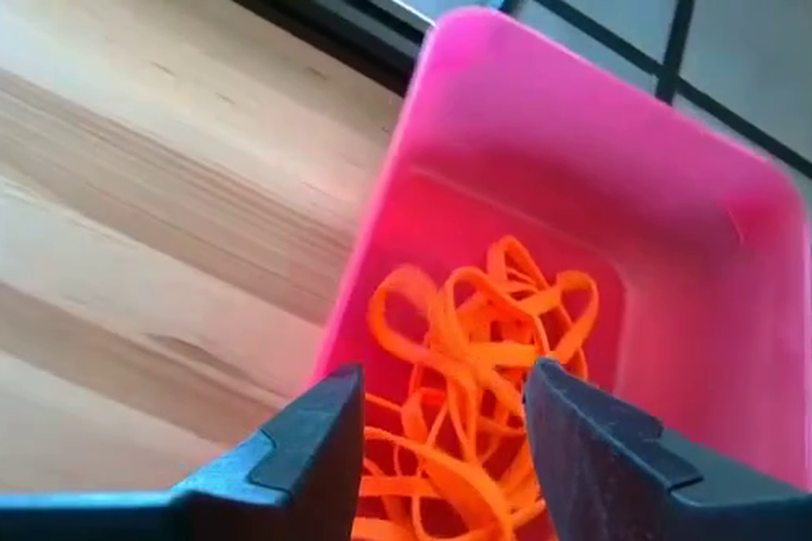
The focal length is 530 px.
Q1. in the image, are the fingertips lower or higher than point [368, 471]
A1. higher

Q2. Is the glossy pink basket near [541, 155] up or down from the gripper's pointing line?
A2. up

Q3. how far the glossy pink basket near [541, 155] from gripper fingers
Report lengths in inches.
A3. 4.2 inches

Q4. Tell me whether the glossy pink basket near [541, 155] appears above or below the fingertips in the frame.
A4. above

